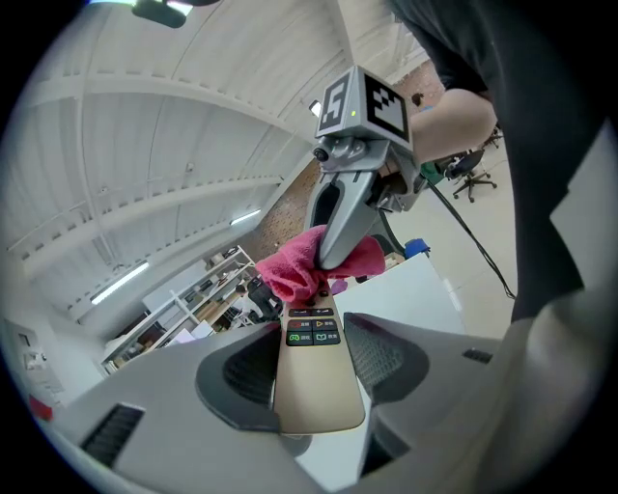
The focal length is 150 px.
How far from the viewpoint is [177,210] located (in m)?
2.03

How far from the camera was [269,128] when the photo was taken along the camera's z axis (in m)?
2.23

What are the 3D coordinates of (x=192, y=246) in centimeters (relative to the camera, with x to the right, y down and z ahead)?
(-301.3, 7.0, 311.0)

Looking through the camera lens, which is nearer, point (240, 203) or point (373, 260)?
point (373, 260)

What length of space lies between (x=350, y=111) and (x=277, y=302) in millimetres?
2806

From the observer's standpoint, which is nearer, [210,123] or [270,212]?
[210,123]

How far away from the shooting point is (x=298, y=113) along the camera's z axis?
221.7 centimetres

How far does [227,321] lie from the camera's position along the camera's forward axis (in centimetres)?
289.4

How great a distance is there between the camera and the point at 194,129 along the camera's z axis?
4.035 feet

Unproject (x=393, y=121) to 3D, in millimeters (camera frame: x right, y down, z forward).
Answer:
(69, -104, 91)

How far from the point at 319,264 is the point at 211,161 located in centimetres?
275.1

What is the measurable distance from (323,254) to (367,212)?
0.180 ft

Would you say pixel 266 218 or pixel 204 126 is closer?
pixel 204 126

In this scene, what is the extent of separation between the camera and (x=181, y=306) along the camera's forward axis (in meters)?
2.05

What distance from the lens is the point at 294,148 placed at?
345.4 centimetres

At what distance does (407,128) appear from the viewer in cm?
9.6

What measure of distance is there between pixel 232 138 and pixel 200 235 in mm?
2489
